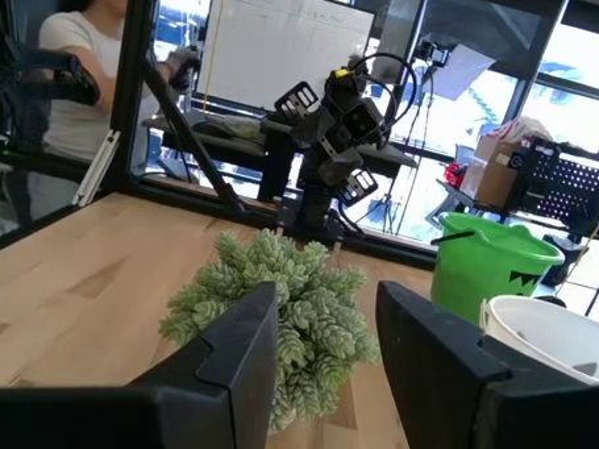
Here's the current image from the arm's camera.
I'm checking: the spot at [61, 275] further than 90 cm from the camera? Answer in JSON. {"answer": false}
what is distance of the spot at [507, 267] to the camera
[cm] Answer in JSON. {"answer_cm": 54}
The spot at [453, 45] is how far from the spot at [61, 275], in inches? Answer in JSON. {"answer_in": 133}
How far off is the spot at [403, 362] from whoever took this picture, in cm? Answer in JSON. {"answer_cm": 9}
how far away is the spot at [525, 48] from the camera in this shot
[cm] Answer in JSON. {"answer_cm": 360}
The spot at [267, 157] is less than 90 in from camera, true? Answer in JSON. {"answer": true}
